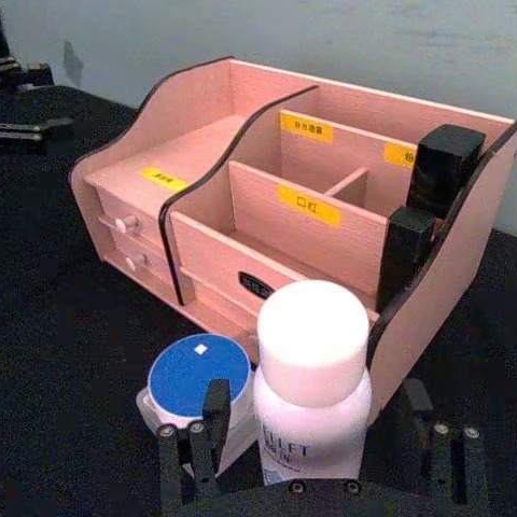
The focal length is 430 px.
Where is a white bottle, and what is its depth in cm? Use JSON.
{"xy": [311, 387], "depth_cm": 12.8}
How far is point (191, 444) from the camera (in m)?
0.132
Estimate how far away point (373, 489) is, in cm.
10.3
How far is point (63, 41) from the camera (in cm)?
73.0
